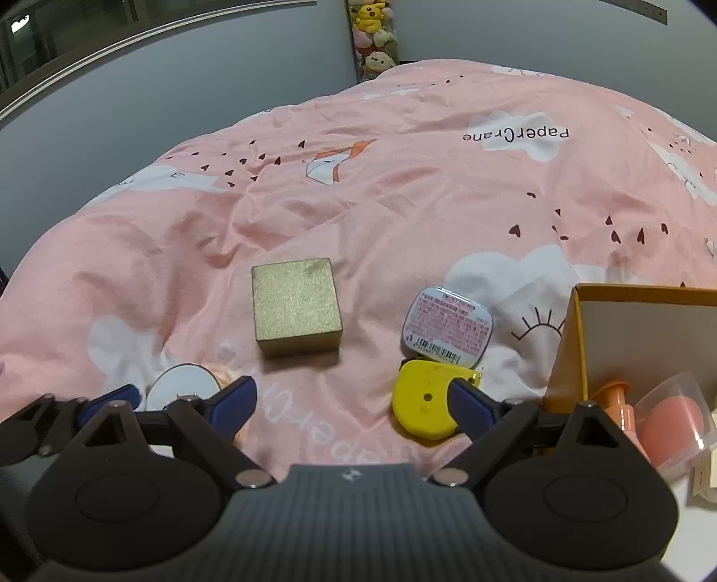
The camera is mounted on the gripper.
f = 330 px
Question: Find the gold cube box and give the pixel. Don't guess: give can't see it if it isn't shown.
Answer: <295, 307>

Question: Give a pixel on an orange bottle, and its distance along the optical axis in millimeters. Don't guess: give can't see it if it isn't shown.
Answer: <616, 398>, 162mm

Question: Find a yellow tape measure. Give the pixel, then the depth in millimeters. Don't guess: give can't see it if it isn't shown.
Answer: <424, 405>, 197mm

